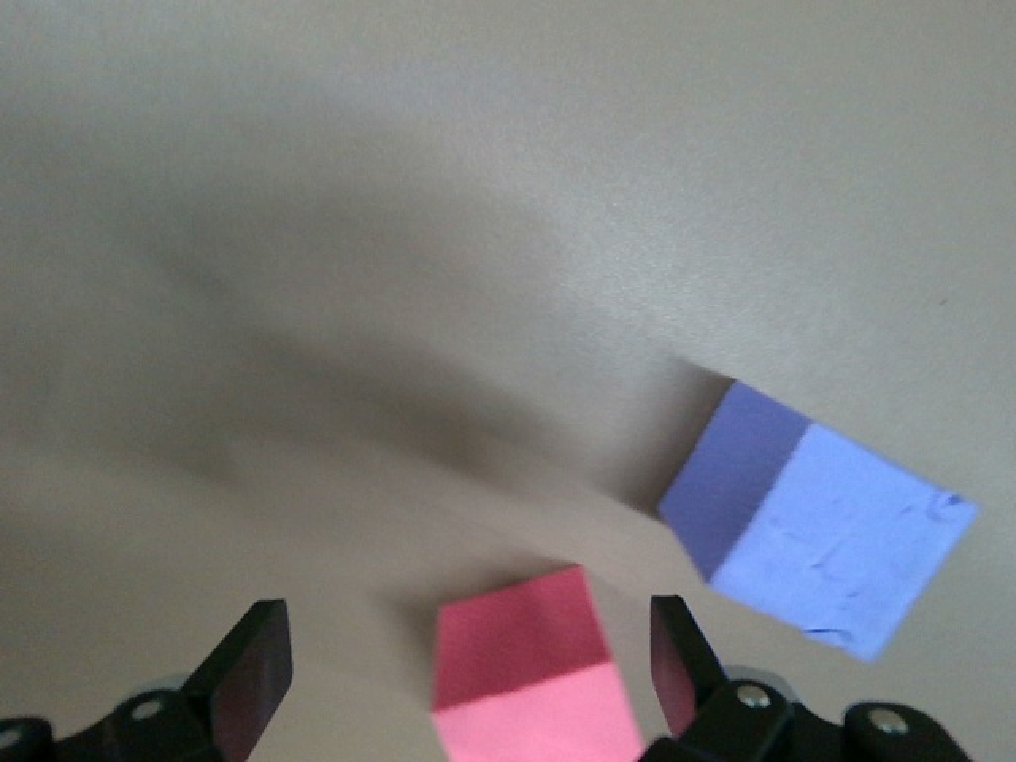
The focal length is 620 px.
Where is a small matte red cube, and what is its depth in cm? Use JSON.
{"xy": [532, 675], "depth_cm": 19.5}
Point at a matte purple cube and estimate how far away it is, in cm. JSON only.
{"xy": [818, 532], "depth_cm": 18.2}
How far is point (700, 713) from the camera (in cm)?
10.1
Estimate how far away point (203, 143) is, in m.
0.201
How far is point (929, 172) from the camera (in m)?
0.217
